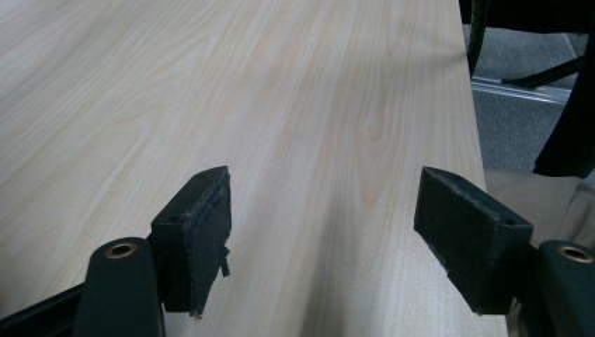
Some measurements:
Is it the surface at (x=115, y=261) or the surface at (x=354, y=263) that's closer to the camera? -> The surface at (x=115, y=261)
Is it the surface at (x=535, y=313) or the surface at (x=145, y=143) that's closer to the camera? -> The surface at (x=535, y=313)
Is it the surface at (x=150, y=201) or the surface at (x=500, y=25) that's closer to the camera? -> The surface at (x=150, y=201)
300 mm — is the surface at (x=108, y=195) closer than that to the camera? Write 1 for yes and 0 for no. -> 1
